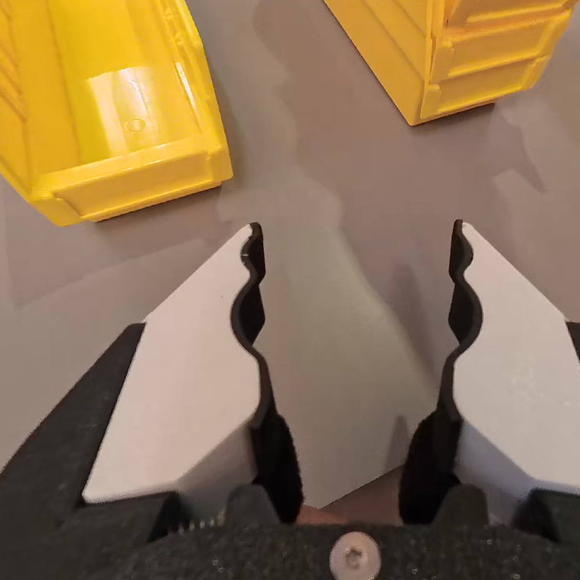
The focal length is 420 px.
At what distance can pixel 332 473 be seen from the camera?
20.6cm

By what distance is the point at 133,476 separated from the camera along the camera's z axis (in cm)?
6.9

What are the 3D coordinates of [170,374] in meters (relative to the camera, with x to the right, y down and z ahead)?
(-0.021, 0.016, 0.085)

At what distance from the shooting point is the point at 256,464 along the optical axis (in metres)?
0.076

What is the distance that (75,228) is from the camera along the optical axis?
0.918 feet

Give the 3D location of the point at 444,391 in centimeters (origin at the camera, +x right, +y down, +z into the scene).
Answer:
(2.9, 1.9, 7.5)

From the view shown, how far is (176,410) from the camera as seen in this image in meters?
0.078

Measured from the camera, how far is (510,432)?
0.065 metres

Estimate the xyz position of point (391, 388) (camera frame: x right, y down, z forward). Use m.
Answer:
(0.057, 0.052, 0.220)

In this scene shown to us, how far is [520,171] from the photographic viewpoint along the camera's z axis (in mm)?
271

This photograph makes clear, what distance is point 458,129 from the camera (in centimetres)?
29.1

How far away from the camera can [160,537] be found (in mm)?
61
